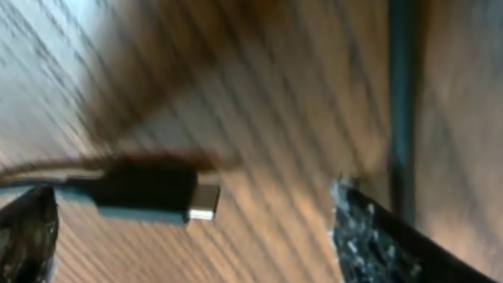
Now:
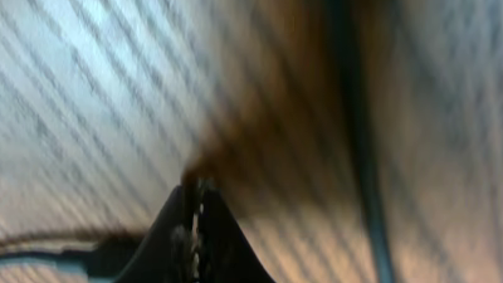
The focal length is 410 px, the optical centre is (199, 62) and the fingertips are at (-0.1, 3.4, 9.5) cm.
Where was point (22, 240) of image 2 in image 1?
[20, 171]
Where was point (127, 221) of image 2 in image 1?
[130, 148]
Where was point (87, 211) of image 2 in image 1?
[89, 139]
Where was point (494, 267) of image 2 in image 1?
out of view
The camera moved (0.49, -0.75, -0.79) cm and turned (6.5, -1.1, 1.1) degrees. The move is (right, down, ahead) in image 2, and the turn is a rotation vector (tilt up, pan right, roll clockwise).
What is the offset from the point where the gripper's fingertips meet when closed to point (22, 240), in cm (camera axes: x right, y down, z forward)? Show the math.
In image 1: (20, 171)
Lens distortion: small, but the parallax is too slight for a reliable depth
Depth by eye: about 12.2 cm
Right of the camera: about -5.4 cm
Down from the camera: about 5.4 cm
Offset = (right, down, depth) - fingertips = (-5.4, 5.4, 12.2) - (-0.1, 3.4, 9.5) = (-5.3, 2.0, 2.7) cm
Would closing now pinch that exact spot? no
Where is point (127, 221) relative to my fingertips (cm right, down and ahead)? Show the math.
In image 1: (130, 148)
Lens distortion: small, but the parallax is too slight for a reliable depth
Depth by eye: about 10.6 cm
Right of the camera = (x - centre x) * depth / focal length = (127 - 199) * 10.6 / 410 = -1.9 cm
Down from the camera = (y - centre y) * depth / focal length = (221 - 62) * 10.6 / 410 = 4.1 cm
Offset = (right, down, depth) - fingertips = (-1.9, 4.1, 10.6) - (-0.1, 3.4, 9.5) = (-1.8, 0.7, 1.1) cm
Would closing now pinch that exact spot? maybe
